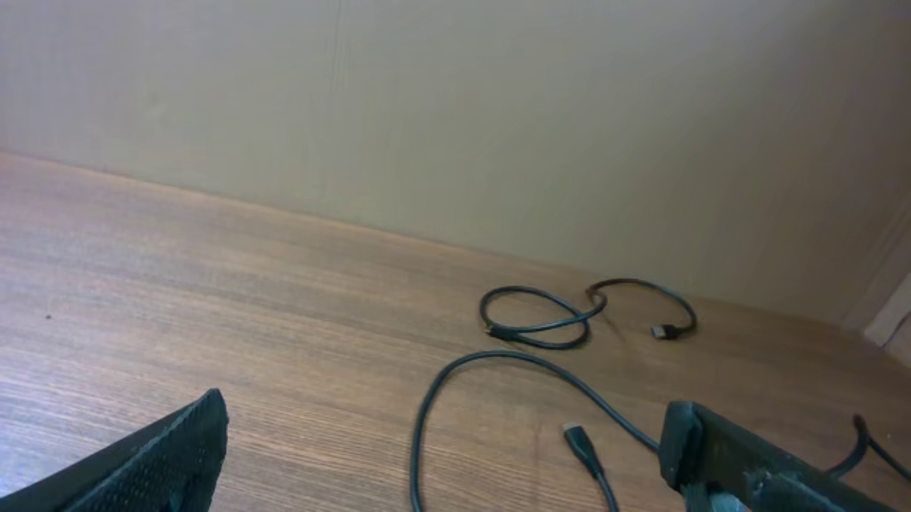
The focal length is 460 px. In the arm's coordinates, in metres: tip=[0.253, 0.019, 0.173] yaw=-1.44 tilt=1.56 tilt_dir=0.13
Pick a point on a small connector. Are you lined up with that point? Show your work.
Small connector: pixel (574, 433)
Going straight down, the gripper lands: below the image
Gap right in the image ≈ 0.127 m
Gap up in the image ≈ 0.189 m
Image right, in the arm's axes = (cos(yaw), sin(yaw)) = (cos(-1.44), sin(-1.44)) = (0.130, -0.991)
Image up, in the arm's axes = (-sin(yaw), cos(yaw)) = (0.991, 0.130)
Move = gap right · image right + gap up · image up = 0.127 · (0.130, -0.991) + 0.189 · (0.991, 0.130) = (0.204, -0.101) m
Goal = tip + move = (0.253, 0.019) + (0.204, -0.101) = (0.457, -0.082) m
Length of the move = √(0.204² + (-0.101)²) = 0.228 m
Lined up (within 0.02 m)? 0.228 ≥ 0.02, so no
